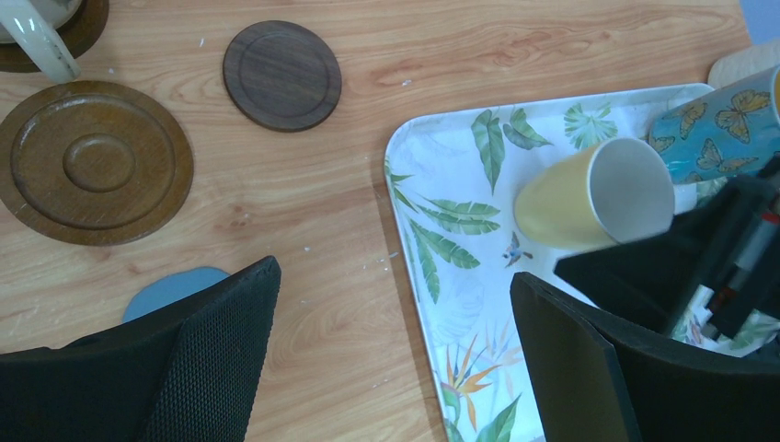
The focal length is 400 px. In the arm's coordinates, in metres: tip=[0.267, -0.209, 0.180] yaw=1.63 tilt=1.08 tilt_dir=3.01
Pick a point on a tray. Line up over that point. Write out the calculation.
Tray: at (428, 175)
Spot straight below the gripper: (324, 283)
Offset right in the image ~ 0.083 m
Offset up in the image ~ 0.094 m
Image right, in the arm's axes = (cos(yaw), sin(yaw)) = (cos(1.63), sin(1.63)) = (-0.059, 0.998)
Image up, in the arm's axes = (-sin(yaw), cos(yaw)) = (-0.998, -0.059)
Move = offset right * image right + offset up * image up = 0.083 * (-0.059, 0.998) + 0.094 * (-0.998, -0.059) = (-0.099, 0.077) m
Target = tip + move = (0.267, -0.209) + (-0.099, 0.077) = (0.168, -0.132) m
Distance to move = sqrt((-0.099)**2 + 0.077**2) = 0.125 m
Lined up before moving (within 0.02 m)? 0.125 >= 0.02, so no
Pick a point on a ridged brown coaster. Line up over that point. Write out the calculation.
Ridged brown coaster: at (92, 161)
Spot straight below the gripper: (324, 283)
Offset right in the image ~ -0.159 m
Offset up in the image ~ 0.075 m
Image right, in the arm's axes = (cos(yaw), sin(yaw)) = (cos(1.63), sin(1.63)) = (-0.059, 0.998)
Image up, in the arm's axes = (-sin(yaw), cos(yaw)) = (-0.998, -0.059)
Move = offset right * image right + offset up * image up = -0.159 * (-0.059, 0.998) + 0.075 * (-0.998, -0.059) = (-0.065, -0.163) m
Target = tip + move = (0.267, -0.209) + (-0.065, -0.163) = (0.202, -0.372) m
Distance to move = sqrt((-0.065)**2 + (-0.163)**2) = 0.175 m
Lined up before moving (within 0.02 m)? 0.175 >= 0.02, so no
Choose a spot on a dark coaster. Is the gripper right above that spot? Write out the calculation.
Dark coaster: at (281, 75)
Spot straight below the gripper: (324, 283)
Offset right in the image ~ -0.044 m
Offset up in the image ~ 0.158 m
Image right, in the arm's axes = (cos(yaw), sin(yaw)) = (cos(1.63), sin(1.63)) = (-0.059, 0.998)
Image up, in the arm's axes = (-sin(yaw), cos(yaw)) = (-0.998, -0.059)
Move = offset right * image right + offset up * image up = -0.044 * (-0.059, 0.998) + 0.158 * (-0.998, -0.059) = (-0.155, -0.053) m
Target = tip + move = (0.267, -0.209) + (-0.155, -0.053) = (0.112, -0.262) m
Distance to move = sqrt((-0.155)**2 + (-0.053)**2) = 0.164 m
Lined up (within 0.02 m)? 0.164 >= 0.02, so no
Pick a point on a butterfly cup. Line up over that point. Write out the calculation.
Butterfly cup: at (717, 124)
Spot straight below the gripper: (324, 283)
Offset right in the image ~ 0.340 m
Offset up in the image ~ 0.152 m
Image right, in the arm's axes = (cos(yaw), sin(yaw)) = (cos(1.63), sin(1.63)) = (-0.059, 0.998)
Image up, in the arm's axes = (-sin(yaw), cos(yaw)) = (-0.998, -0.059)
Move = offset right * image right + offset up * image up = 0.340 * (-0.059, 0.998) + 0.152 * (-0.998, -0.059) = (-0.172, 0.330) m
Target = tip + move = (0.267, -0.209) + (-0.172, 0.330) = (0.095, 0.121) m
Distance to move = sqrt((-0.172)**2 + 0.330**2) = 0.372 m
Lined up before moving (within 0.02 m)? 0.372 >= 0.02, so no
